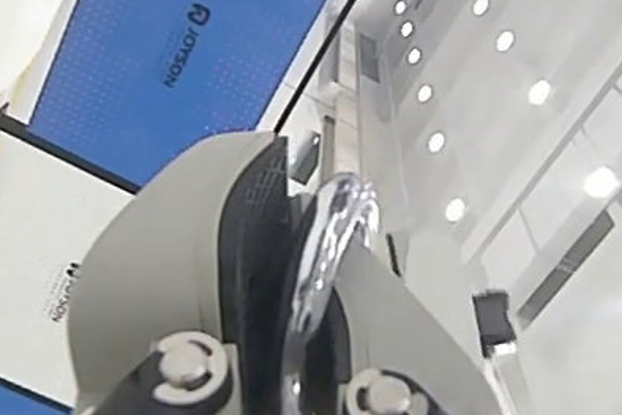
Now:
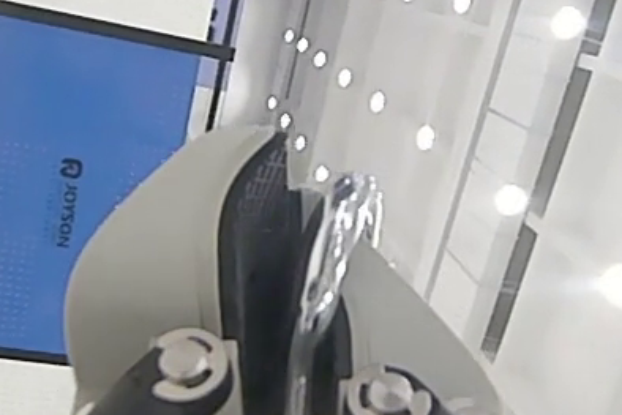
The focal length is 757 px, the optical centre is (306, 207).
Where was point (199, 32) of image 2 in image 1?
out of view
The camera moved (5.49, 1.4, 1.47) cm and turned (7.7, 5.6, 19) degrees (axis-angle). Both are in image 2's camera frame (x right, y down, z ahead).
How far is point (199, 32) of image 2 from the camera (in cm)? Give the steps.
In image 1: out of view, so can't triangulate
Estimated depth ≈ 304.9 cm
